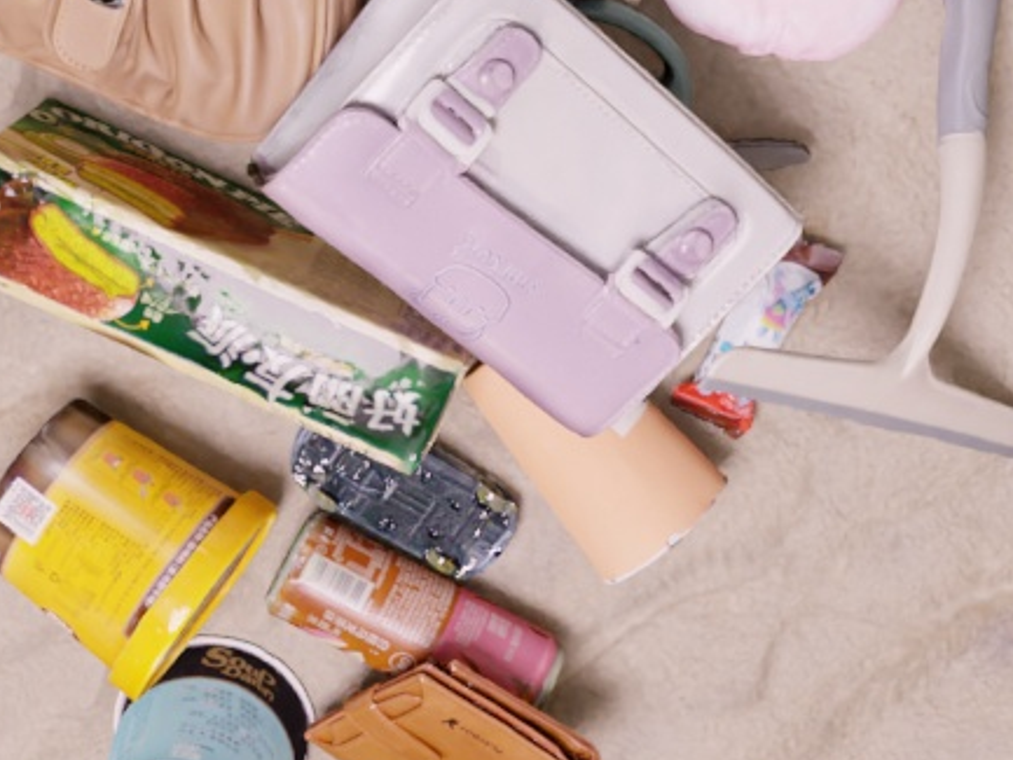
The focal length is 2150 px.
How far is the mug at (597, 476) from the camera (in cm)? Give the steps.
Edge pixels: (480, 365), (638, 572)
Real span: about 12.5 cm
Span in the image = sqrt((638 - 480)^2 + (572 - 365)^2) = 260 px
Distance from the camera = focal length * real span / span in the image = 2150 * 12.5 / 260 = 103.4 cm
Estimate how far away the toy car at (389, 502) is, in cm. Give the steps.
Edge pixels: (298, 432), (506, 548)
Real span: about 11.9 cm
Span in the image = sqrt((506 - 298)^2 + (548 - 432)^2) = 238 px
Distance from the camera = focal length * real span / span in the image = 2150 * 11.9 / 238 = 107.5 cm
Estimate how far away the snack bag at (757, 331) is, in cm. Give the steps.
Edge pixels: (808, 235), (703, 422)
Real span: about 10.3 cm
Span in the image = sqrt((808 - 703)^2 + (422 - 235)^2) = 214 px
Distance from the camera = focal length * real span / span in the image = 2150 * 10.3 / 214 = 103.5 cm
